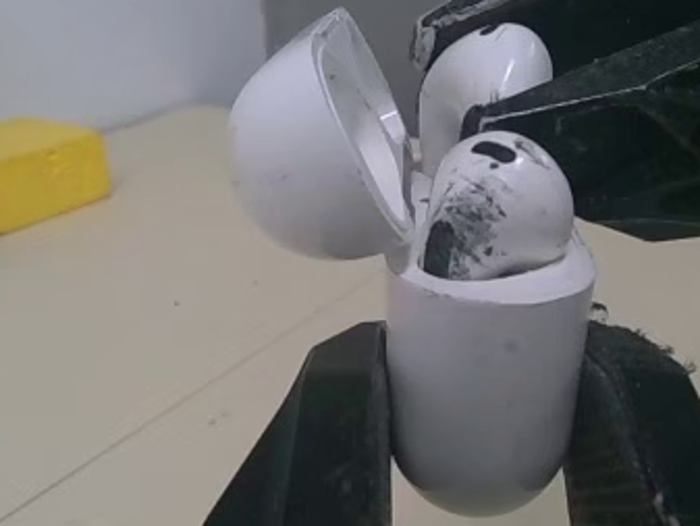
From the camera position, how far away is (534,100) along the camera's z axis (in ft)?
0.29

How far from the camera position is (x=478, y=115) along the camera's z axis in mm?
90

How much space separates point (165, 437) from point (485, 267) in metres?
0.28

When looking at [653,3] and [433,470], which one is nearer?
[433,470]

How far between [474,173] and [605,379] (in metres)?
0.02

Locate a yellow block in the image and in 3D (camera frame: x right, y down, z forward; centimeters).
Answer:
(13, 169), at (-21.8, -6.1, 54.8)

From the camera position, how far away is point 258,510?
0.07 meters

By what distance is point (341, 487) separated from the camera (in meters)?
0.07

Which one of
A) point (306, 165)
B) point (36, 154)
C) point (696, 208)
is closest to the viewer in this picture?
point (306, 165)

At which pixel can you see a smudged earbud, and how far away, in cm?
(495, 211), 7.3 cm

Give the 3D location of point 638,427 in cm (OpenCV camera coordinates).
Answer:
(2.4, 1.4, 6.7)

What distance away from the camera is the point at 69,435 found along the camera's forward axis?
0.34m

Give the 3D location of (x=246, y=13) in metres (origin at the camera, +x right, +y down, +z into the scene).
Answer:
(-0.105, -0.256, 0.853)

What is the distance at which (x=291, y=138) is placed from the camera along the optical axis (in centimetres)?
7.0

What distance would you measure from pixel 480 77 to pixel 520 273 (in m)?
0.03

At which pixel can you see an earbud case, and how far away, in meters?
[487,387], 0.074 meters

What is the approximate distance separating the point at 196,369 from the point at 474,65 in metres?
0.30

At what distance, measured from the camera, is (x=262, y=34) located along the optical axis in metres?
0.87

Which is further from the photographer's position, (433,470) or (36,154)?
(36,154)

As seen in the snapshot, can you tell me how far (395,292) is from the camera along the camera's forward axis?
0.08 m
